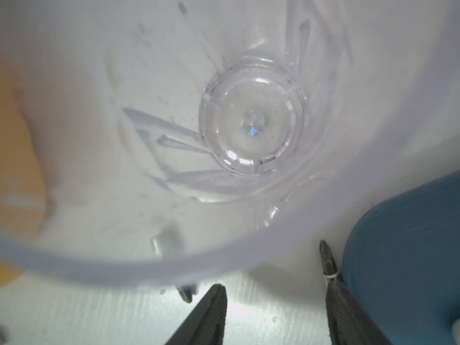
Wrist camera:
- What forward distance along the gripper's axis separates the fingertips from the dark-blue board at <438, 238>?
- 1.9 centimeters
- what sideways move puts the gripper in line with the dark-blue board at <438, 238>?
- right by 9.2 centimeters
- Tell me whether the hand should shift up or down, as the wrist camera sees it, to point at the dark-blue board at <438, 238>.
- up
